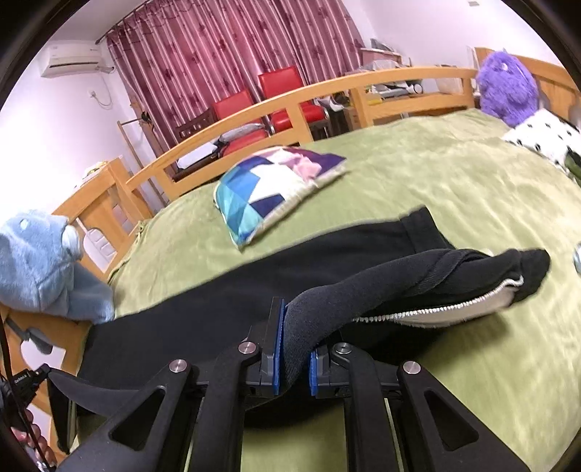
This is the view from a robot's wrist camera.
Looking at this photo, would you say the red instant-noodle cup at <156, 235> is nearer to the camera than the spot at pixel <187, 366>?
There isn't a red instant-noodle cup in this view.
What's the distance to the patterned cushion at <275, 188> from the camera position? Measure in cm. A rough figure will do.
about 50cm
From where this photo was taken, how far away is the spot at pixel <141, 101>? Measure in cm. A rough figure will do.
about 150cm
